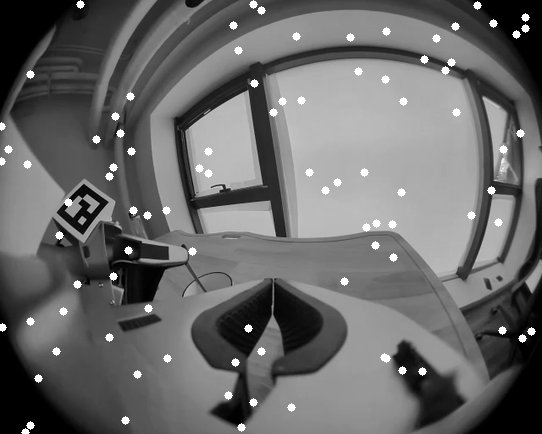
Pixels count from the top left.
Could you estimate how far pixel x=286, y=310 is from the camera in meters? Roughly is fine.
0.09
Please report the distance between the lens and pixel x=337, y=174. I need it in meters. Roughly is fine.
0.70
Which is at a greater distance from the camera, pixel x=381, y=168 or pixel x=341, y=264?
pixel x=381, y=168
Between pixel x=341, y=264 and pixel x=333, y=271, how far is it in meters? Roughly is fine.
0.03
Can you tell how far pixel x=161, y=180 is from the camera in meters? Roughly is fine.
0.90
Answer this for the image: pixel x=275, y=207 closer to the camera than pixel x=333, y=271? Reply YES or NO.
NO
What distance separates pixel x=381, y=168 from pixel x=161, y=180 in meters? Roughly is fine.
1.64
